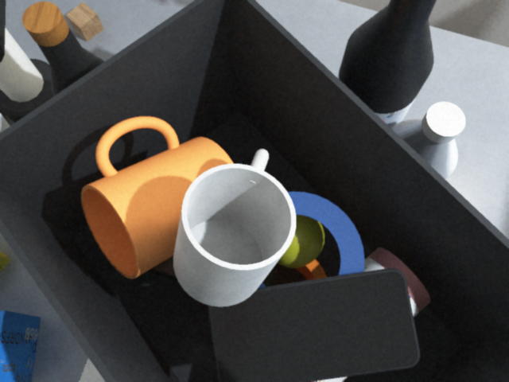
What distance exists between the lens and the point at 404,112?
453 mm

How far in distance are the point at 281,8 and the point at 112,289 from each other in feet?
1.401

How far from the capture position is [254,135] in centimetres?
59.3

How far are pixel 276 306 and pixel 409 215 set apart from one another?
13.8 centimetres

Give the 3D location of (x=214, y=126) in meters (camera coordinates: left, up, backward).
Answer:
(0.049, 0.079, -0.590)

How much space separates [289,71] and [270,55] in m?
0.025

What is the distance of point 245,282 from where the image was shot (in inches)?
12.36

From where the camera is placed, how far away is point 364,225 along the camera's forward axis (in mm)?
514

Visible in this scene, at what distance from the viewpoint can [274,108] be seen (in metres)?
0.501

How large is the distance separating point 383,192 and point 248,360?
0.601 feet

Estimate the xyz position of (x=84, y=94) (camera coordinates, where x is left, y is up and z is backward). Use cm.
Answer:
(13.4, 7.6, -38.0)

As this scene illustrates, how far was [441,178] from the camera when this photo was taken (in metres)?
0.342

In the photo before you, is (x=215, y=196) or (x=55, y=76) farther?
(x=55, y=76)

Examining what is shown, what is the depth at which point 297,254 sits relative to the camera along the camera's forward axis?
437 millimetres

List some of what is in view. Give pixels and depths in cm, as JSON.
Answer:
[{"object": "mug", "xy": [232, 231], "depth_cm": 39.1}]

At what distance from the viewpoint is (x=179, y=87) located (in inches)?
18.41

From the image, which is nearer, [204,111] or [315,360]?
[315,360]

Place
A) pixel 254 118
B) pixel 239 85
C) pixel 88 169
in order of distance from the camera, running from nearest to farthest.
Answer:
pixel 88 169, pixel 239 85, pixel 254 118
